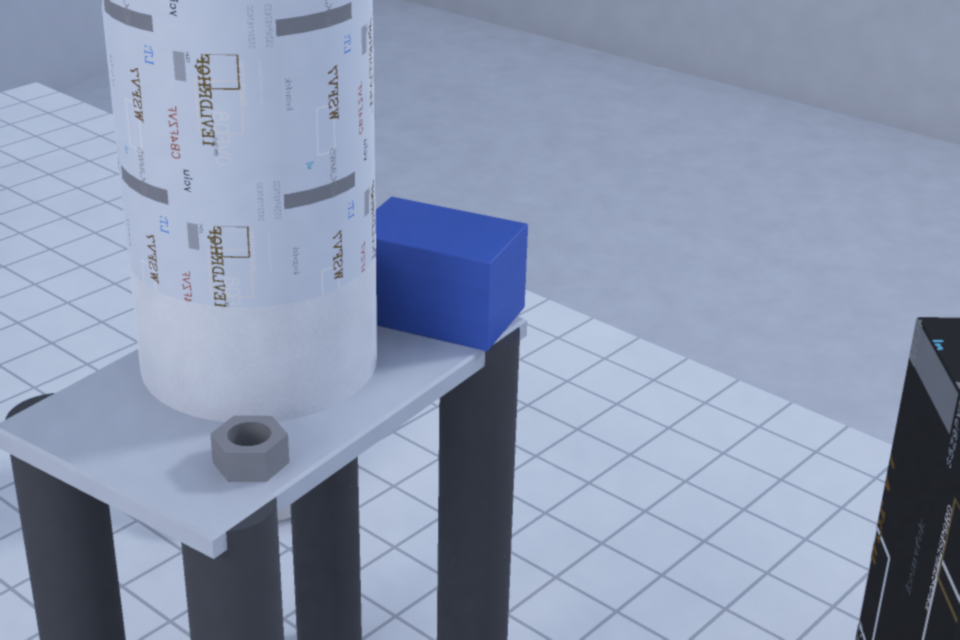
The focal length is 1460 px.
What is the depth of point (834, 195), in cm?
294.0
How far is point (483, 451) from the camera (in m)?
0.506
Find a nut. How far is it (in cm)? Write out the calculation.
Pixel: (250, 448)
Edge pixels: (211, 449), (288, 449)
Apparent size = 288 - 211 = 77 px
Actual size: about 2.2 cm
Distance from the camera = focal length * actual size / apparent size = 1460 * 2.2 / 77 = 41.7 cm
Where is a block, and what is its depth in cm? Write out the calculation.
Pixel: (448, 272)
Edge pixels: (434, 338), (459, 210)
Apparent size = sqrt((459 - 434)^2 + (338 - 210)^2) = 130 px
Actual size: about 4.5 cm
Distance from the camera = focal length * actual size / apparent size = 1460 * 4.5 / 130 = 50.5 cm
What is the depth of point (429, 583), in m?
0.661
